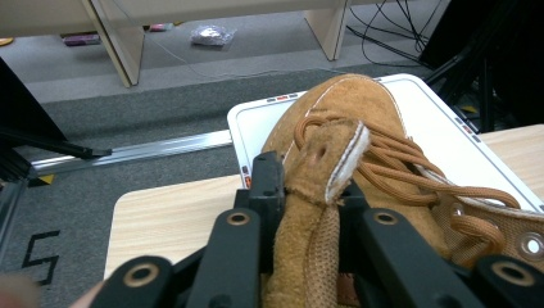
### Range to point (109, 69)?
roughly 1.67 m

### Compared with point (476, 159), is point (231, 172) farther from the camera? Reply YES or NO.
YES

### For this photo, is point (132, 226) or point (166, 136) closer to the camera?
point (132, 226)

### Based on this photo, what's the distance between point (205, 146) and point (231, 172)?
roughly 0.19 m

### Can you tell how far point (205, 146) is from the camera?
roughly 1.29 m

